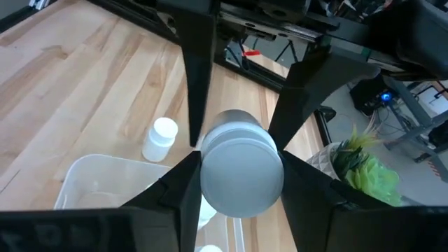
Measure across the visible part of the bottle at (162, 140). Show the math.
True span ≈ 3.9 cm
Edge pixels: (147, 133), (171, 145)
Span in the image = √((171 − 147)² + (145 − 133)²) = 27 px
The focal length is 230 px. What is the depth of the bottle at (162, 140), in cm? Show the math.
Depth = focal length × true span / span in the image = 230 × 3.9 / 27 = 33.2 cm
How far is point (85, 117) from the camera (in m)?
0.35
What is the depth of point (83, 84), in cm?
38.9
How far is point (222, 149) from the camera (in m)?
0.09
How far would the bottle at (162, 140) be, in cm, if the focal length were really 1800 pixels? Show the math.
Depth = focal length × true span / span in the image = 1800 × 3.9 / 27 = 260.0 cm
